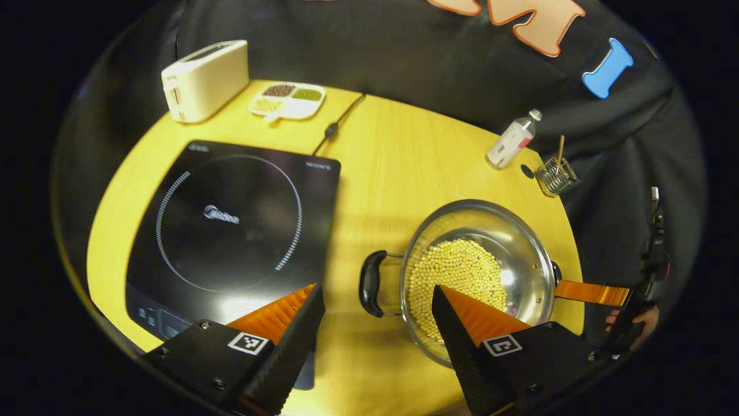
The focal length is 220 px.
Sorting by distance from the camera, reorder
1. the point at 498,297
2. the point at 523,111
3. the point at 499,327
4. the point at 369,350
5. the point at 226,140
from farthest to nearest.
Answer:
the point at 523,111, the point at 226,140, the point at 498,297, the point at 369,350, the point at 499,327

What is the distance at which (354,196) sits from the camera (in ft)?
1.18

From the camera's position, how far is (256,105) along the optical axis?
1.389 ft

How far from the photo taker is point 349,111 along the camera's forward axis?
49.0 cm

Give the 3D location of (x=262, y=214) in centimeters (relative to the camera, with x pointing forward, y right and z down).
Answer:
(25.0, -13.2, 1.0)

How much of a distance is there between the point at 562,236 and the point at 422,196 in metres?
0.45

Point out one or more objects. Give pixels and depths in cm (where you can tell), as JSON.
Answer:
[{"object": "small divided dish", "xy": [287, 101], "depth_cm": 44.6}, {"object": "black handle", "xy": [371, 283]}, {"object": "pot", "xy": [479, 277], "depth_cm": 30.4}, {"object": "cooktop", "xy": [231, 232], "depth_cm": 22.6}, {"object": "cream toaster", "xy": [206, 81]}, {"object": "wire basket", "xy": [557, 175]}]

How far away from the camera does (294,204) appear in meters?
0.27

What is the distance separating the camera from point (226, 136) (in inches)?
14.54

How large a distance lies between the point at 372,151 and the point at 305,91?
27.9 centimetres

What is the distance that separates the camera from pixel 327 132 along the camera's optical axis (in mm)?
406

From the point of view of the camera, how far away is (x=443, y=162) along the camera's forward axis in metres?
0.46

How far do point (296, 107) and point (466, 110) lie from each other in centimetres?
46.9

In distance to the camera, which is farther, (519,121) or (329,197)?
(519,121)

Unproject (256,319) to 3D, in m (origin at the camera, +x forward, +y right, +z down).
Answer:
(0.092, -0.061, 0.068)

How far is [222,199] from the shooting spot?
0.24 metres

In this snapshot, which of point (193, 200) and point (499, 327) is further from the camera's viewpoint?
point (193, 200)

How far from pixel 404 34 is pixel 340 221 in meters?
0.50
